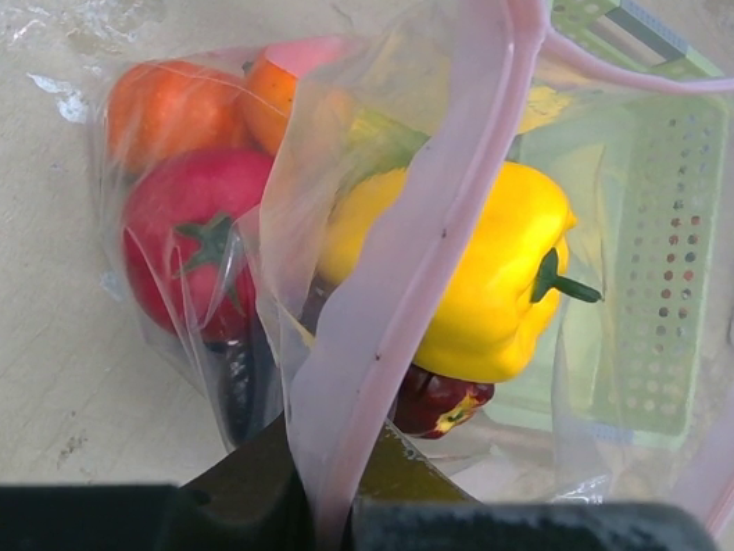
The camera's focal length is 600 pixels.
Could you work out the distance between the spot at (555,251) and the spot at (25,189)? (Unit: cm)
~25.4 centimetres
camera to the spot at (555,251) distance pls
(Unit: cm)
~20.1 centimetres
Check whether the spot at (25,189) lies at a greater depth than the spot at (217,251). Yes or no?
yes
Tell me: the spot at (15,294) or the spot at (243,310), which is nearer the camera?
the spot at (243,310)
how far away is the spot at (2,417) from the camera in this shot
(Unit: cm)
~28.8 centimetres
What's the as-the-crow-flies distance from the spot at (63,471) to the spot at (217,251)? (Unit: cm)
~16.5 centimetres
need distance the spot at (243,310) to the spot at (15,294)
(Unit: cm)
~14.1 centimetres
